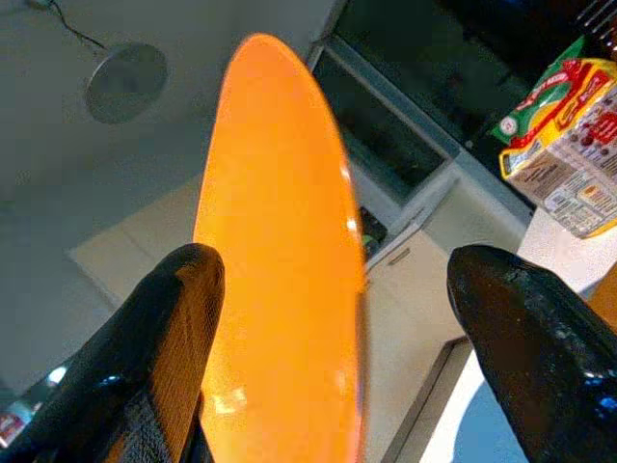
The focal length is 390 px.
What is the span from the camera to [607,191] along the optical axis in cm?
41.0

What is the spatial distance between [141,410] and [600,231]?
515 mm

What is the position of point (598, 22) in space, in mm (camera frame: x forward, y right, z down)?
(453, 337, -238)

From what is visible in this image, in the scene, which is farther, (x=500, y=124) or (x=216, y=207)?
(x=500, y=124)

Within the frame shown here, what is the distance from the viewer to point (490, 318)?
0.083 metres

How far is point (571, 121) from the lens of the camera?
407 mm

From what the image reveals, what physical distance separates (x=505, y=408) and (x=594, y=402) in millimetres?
26

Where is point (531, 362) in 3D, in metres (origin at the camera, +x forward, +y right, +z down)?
(0.069, 0.040, 0.024)

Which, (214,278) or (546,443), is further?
(214,278)

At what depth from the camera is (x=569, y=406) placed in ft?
0.201

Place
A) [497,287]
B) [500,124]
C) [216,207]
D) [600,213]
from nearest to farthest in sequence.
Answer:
[497,287], [216,207], [600,213], [500,124]

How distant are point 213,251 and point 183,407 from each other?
0.123 ft

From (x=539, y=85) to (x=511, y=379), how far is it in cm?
55.3

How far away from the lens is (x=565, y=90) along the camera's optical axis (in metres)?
0.444

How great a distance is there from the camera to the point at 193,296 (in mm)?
78

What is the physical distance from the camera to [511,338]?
0.246 ft

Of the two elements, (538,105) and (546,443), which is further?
(538,105)

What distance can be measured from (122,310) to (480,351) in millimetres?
77

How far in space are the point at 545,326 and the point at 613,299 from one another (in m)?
0.241

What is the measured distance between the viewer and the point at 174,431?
0.069 m

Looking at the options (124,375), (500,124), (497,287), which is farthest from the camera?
(500,124)

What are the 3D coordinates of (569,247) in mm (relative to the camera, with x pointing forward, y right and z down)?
(469, 316, 24)

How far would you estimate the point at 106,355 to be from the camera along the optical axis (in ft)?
0.198
